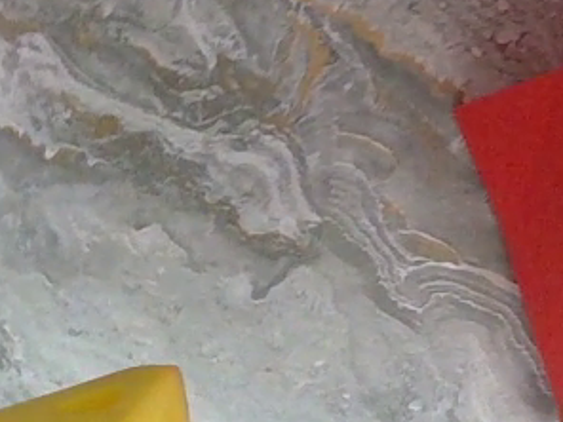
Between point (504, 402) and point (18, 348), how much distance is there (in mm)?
116

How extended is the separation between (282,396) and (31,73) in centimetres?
9.3

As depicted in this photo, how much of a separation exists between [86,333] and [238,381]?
0.036 metres

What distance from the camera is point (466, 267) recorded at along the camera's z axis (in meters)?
0.184

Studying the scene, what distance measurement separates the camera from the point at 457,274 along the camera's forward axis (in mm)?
184

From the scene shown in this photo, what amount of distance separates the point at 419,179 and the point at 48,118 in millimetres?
85

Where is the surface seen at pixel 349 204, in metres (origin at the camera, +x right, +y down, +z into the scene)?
(0.016, -0.002, 0.178)

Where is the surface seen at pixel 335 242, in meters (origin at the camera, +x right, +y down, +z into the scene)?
(0.013, 0.007, 0.179)

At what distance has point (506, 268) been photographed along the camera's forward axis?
0.186 meters

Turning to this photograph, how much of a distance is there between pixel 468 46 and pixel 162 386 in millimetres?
121

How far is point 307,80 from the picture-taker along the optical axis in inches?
6.77

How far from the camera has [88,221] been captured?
6.71 inches

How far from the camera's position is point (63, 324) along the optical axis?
0.173 m

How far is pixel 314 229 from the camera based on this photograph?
17.7cm

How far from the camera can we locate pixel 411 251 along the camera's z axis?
181mm

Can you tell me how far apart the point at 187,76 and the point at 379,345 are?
78 mm

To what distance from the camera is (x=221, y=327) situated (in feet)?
0.584

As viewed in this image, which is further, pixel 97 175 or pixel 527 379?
pixel 527 379

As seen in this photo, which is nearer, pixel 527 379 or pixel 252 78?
pixel 252 78

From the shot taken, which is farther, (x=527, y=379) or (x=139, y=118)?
(x=527, y=379)

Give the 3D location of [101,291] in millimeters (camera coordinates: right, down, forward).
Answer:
(-39, 17, 173)
